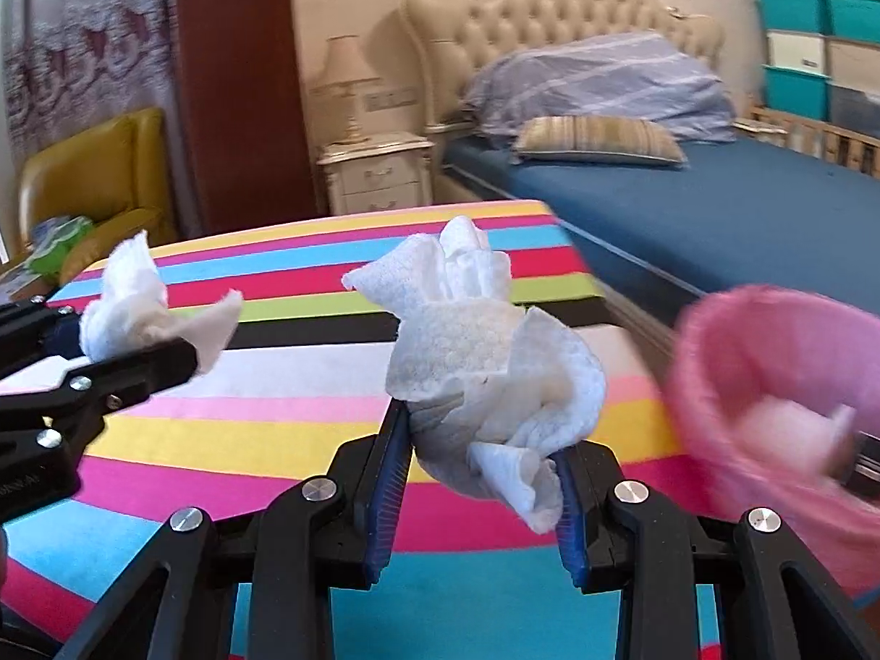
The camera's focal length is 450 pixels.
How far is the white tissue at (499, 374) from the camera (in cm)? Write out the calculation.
Actual size ≈ 4.4 cm
Endpoints: (410, 414), (581, 338)
Apparent size = √((581 − 410)² + (414 − 338)²) = 187 px
Depth = focal length × actual size ÷ apparent size = 450 × 4.4 ÷ 187 = 10.6 cm
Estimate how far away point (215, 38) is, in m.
0.699
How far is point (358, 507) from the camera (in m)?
0.071
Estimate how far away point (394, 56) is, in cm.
187.6
